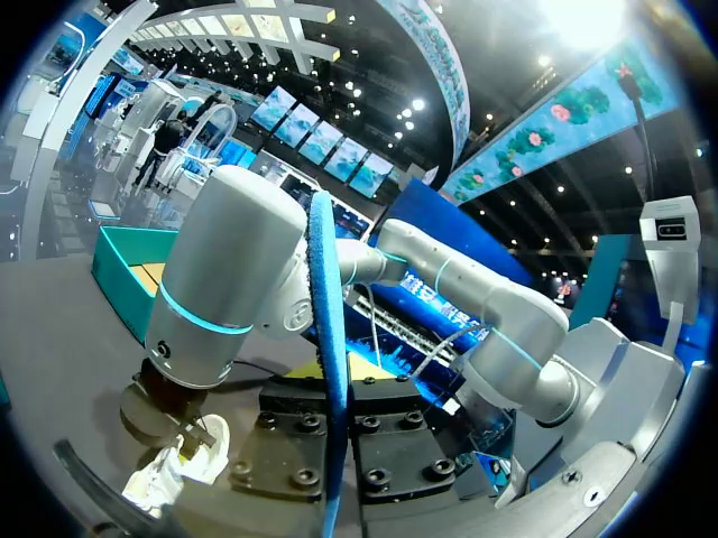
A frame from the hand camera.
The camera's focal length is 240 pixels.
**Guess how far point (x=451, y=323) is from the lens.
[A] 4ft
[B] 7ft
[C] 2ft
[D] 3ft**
[B]

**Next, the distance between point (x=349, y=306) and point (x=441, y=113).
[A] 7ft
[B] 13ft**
[B]

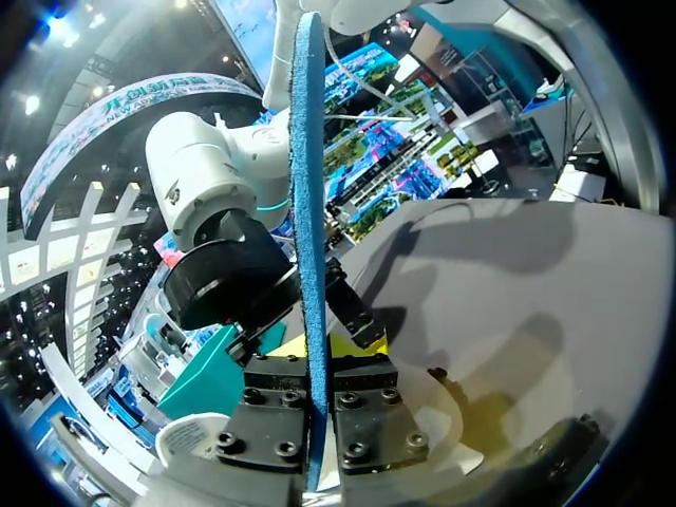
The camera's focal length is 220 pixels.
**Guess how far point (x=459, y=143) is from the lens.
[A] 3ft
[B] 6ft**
[B]

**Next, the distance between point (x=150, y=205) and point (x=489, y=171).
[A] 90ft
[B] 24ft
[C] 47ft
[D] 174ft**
[B]

